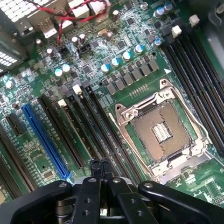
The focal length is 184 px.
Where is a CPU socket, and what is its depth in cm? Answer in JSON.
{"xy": [161, 129], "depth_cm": 20.4}
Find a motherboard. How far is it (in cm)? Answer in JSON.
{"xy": [91, 79], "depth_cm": 20.4}
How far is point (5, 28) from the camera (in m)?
0.164
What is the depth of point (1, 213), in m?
0.076
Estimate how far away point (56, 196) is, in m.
0.095
